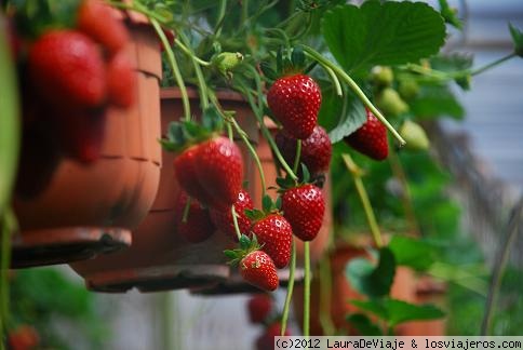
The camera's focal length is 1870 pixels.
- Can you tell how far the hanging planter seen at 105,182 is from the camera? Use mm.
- Around 1000 mm.
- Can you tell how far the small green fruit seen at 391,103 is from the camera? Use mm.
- Around 1483 mm.
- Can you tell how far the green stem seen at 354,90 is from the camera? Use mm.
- Around 1133 mm.
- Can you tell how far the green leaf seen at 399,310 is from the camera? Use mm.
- Around 1526 mm.
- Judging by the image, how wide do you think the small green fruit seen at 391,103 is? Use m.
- My estimate is 0.019 m.
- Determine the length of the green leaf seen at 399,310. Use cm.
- I'd put the green leaf seen at 399,310 at 7.6 cm.
